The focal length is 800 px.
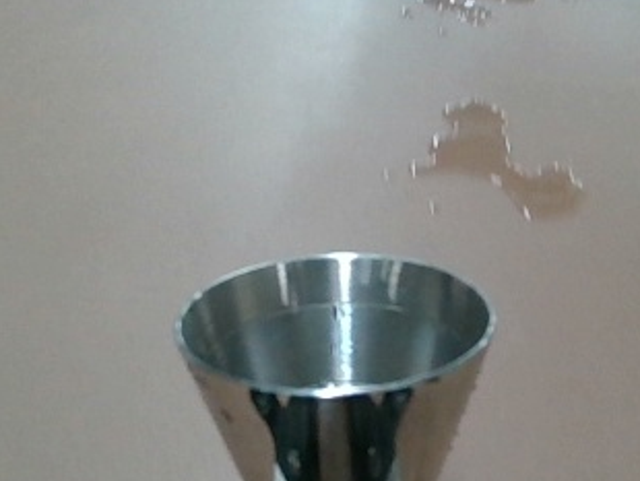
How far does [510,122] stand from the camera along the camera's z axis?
51.2cm

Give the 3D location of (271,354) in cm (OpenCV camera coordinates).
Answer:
(-0.8, 2.0, 13.8)

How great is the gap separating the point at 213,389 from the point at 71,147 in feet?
1.248

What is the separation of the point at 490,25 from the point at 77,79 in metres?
0.330

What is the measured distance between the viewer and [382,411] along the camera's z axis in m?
0.106

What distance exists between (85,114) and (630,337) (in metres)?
0.341

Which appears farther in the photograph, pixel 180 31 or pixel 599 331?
pixel 180 31

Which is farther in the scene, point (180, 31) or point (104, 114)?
point (180, 31)

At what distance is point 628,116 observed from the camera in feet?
1.731

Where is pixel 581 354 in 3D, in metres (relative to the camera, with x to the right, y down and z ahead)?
(0.109, 0.047, 0.324)

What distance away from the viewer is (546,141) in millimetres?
490

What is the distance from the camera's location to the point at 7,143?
1.533 ft

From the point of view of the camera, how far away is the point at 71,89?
1.737ft

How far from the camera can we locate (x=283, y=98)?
530 millimetres

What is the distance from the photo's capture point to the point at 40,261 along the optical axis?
14.72 inches

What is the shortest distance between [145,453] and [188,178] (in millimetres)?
194

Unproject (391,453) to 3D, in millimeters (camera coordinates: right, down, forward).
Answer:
(10, 30, 110)

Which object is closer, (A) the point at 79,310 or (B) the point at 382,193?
(A) the point at 79,310

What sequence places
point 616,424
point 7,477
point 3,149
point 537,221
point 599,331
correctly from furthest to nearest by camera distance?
point 3,149, point 537,221, point 599,331, point 616,424, point 7,477

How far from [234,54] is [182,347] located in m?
0.500

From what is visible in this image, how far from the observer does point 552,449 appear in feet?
0.917

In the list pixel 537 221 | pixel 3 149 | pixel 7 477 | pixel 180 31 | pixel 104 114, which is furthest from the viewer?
pixel 180 31

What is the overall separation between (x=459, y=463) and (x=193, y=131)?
0.934 ft
